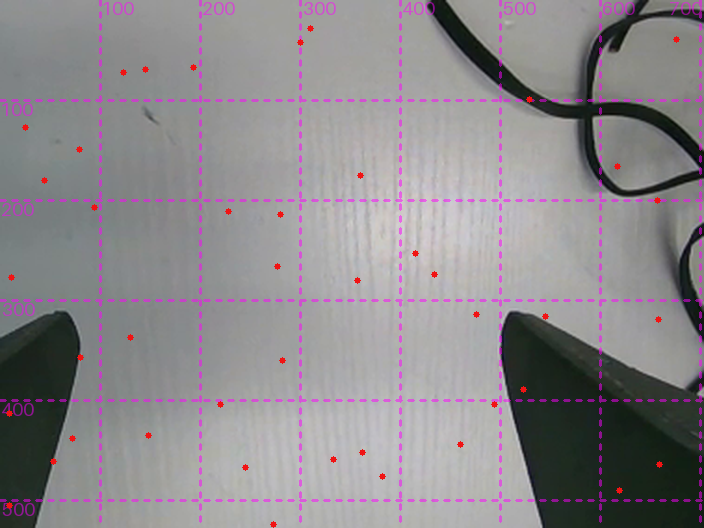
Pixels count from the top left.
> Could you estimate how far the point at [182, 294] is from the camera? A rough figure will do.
around 260 millimetres
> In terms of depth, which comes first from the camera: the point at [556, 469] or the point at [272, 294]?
the point at [556, 469]
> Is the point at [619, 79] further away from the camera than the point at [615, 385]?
yep
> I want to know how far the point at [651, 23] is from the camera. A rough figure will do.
around 282 millimetres
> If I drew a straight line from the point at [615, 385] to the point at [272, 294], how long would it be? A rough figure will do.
around 174 millimetres
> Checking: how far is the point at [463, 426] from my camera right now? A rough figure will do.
around 288 millimetres
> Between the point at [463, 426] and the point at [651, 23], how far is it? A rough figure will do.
around 169 millimetres
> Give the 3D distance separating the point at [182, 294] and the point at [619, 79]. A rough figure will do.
around 183 millimetres
